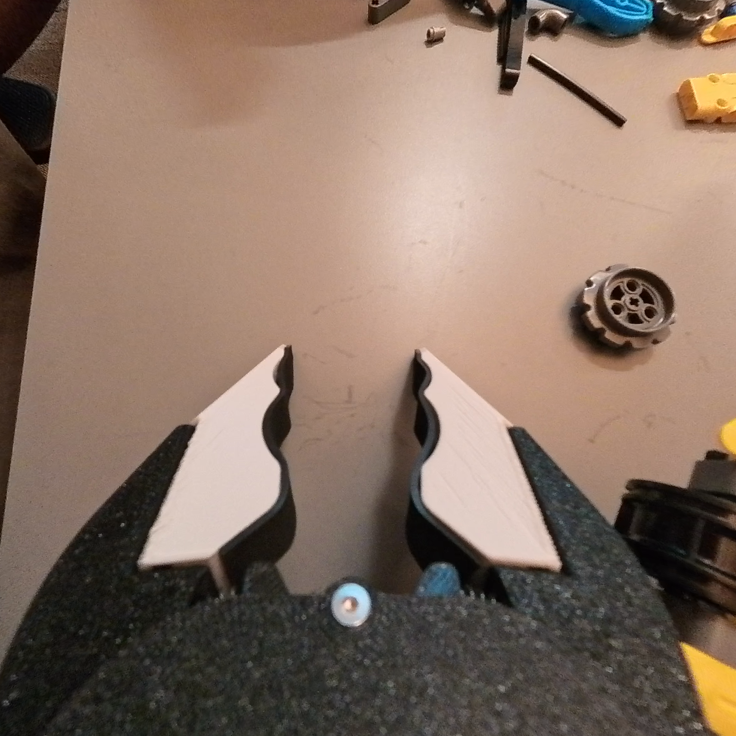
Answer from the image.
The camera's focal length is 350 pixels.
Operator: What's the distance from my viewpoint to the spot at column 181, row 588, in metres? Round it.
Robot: Roughly 0.05m from the viewpoint.
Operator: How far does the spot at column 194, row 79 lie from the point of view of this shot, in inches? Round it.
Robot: The depth is 8in.
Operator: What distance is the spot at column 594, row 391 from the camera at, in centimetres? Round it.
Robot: Close to 16cm.
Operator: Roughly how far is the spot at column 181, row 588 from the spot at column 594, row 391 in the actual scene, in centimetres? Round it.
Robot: Close to 17cm.
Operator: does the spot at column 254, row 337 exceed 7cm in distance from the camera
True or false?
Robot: True
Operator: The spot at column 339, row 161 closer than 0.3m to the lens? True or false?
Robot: True
